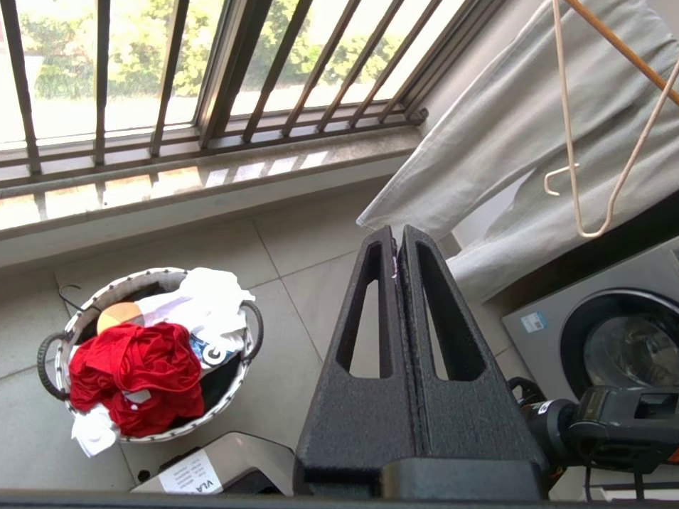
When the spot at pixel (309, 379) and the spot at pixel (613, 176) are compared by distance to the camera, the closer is the spot at pixel (613, 176).
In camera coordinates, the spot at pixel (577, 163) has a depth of 779 mm.
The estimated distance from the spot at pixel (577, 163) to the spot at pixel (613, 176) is 60 mm.
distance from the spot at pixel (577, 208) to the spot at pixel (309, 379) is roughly 1004 mm
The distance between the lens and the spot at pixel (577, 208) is 722 mm.
